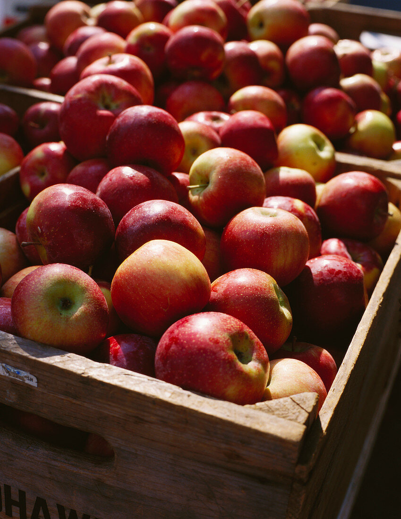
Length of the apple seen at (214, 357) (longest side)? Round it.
~8 centimetres.
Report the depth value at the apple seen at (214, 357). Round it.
~45 centimetres.
